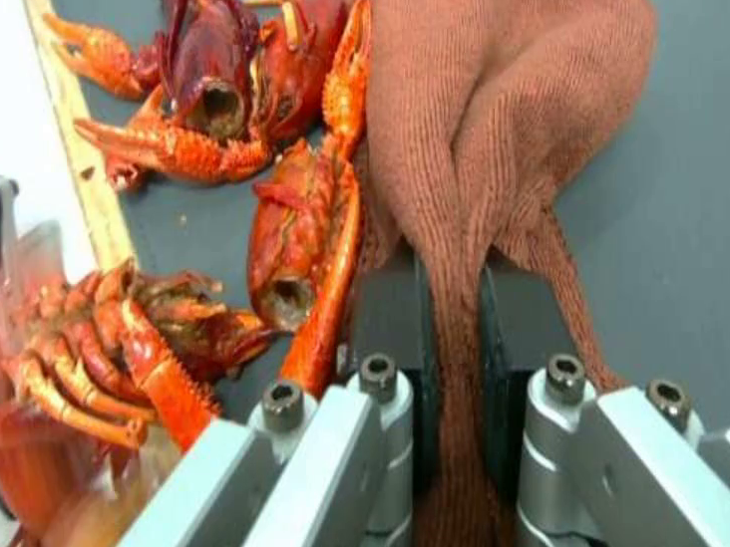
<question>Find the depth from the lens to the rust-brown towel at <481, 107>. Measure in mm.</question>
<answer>127 millimetres</answer>
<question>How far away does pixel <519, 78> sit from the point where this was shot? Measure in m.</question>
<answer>0.131 metres</answer>
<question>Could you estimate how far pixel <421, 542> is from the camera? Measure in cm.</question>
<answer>10.3 centimetres</answer>
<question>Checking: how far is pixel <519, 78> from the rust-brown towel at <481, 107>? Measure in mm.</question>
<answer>14 millimetres</answer>
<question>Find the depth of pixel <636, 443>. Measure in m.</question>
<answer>0.067 metres</answer>
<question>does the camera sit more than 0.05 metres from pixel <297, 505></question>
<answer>yep</answer>
